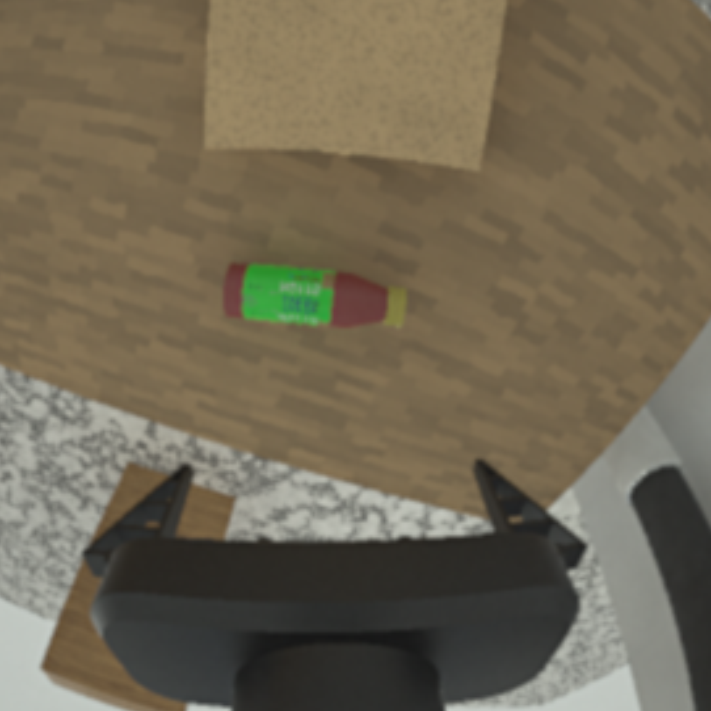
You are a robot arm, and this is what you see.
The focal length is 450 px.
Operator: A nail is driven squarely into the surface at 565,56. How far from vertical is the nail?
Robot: About 0 deg.
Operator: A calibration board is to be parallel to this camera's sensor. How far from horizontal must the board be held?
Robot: About 32 deg.
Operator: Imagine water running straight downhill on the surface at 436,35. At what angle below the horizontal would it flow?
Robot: About 0 deg.
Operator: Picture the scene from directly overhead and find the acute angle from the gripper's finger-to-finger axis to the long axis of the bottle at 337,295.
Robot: About 6 deg.
